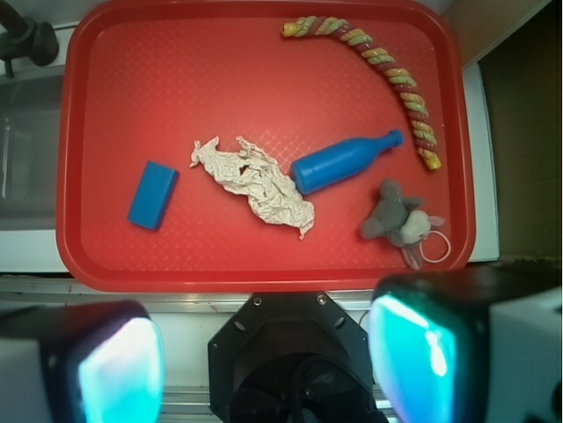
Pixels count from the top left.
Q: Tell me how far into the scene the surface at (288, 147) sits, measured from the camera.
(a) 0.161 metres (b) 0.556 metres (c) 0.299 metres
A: (c)
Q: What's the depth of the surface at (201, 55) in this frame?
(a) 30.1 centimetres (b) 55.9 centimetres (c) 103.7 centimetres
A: (a)
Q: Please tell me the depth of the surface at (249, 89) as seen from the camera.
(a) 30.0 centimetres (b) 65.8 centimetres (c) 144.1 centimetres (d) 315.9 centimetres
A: (a)
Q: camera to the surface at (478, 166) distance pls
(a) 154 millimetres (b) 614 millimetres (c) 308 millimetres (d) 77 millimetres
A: (c)
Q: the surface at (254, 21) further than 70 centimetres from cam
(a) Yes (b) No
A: (b)
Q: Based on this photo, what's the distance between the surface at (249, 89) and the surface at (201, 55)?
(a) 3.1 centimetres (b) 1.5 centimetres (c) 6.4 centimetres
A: (c)
